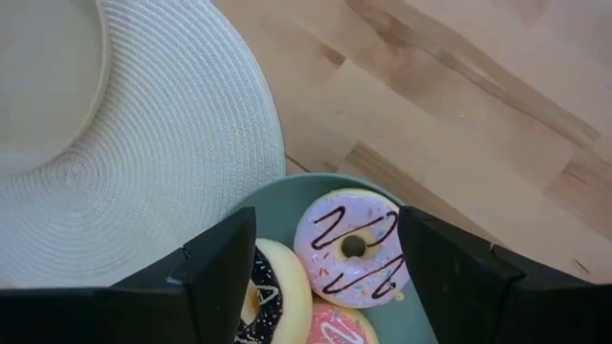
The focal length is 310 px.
- gripper centering move for the lilac-white donut: Right: 1.7cm, down: 6.4cm.
- axial distance tip to the lilac-white donut: 8.0cm.
- the beige plate located at (54,37) left/right from fingers: Left: 21.7cm.
- the teal plate located at (281,201) L/R of the gripper: Left.
- the beige plate located at (54,37) depth: 25.4cm.
- Own-frame vertical end effector shift toward the beige plate located at (54,37): Up.
